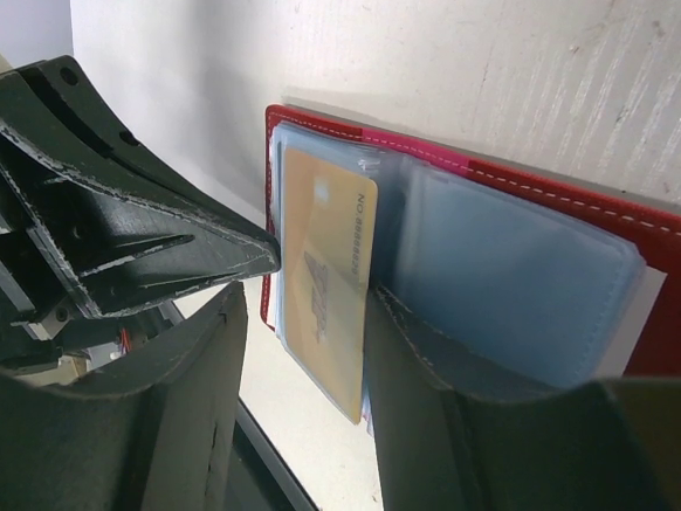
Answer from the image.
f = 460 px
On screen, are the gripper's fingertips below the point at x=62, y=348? no
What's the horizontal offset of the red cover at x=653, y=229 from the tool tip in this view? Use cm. 7 centimetres to the right
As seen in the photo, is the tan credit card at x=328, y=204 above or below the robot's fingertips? above
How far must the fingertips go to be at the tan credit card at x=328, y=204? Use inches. 1 inch
